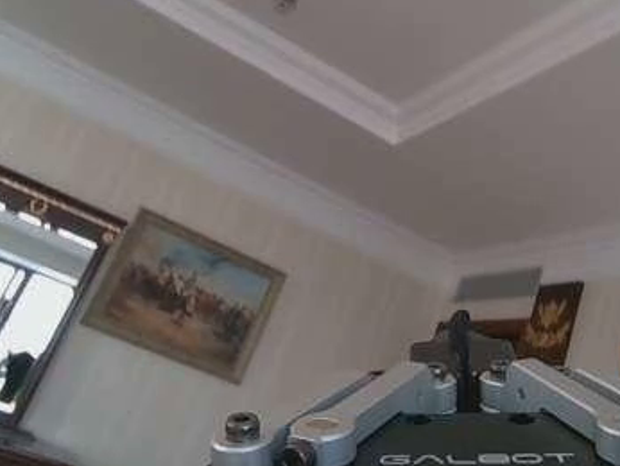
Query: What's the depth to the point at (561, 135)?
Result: Looks like 7.9 feet.
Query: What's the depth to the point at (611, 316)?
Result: Looks like 9.0 feet.
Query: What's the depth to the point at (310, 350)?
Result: Looks like 12.3 feet.
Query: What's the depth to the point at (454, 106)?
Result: Looks like 8.3 feet.
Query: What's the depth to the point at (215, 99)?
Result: Looks like 10.7 feet.
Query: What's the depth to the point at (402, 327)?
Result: Looks like 13.0 feet.
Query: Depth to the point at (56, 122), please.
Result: It's 11.3 feet away.
